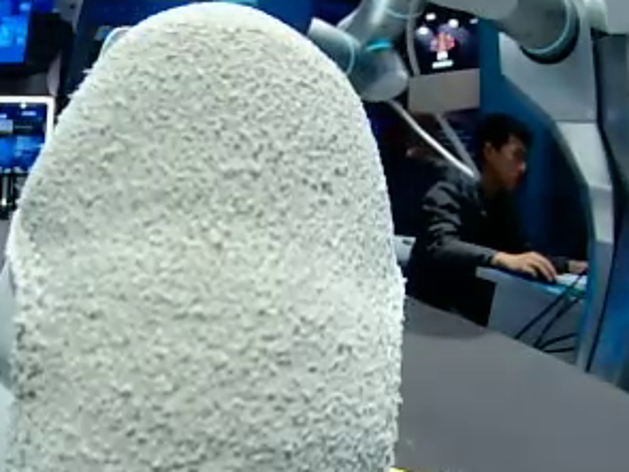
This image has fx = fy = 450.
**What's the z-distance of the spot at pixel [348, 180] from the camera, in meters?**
0.067m

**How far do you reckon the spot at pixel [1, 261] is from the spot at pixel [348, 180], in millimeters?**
504mm

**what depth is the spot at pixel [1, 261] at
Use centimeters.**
42.3cm

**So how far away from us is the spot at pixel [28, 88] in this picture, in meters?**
4.627m

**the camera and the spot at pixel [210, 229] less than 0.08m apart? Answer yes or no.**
yes

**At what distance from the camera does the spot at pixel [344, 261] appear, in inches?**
2.5in

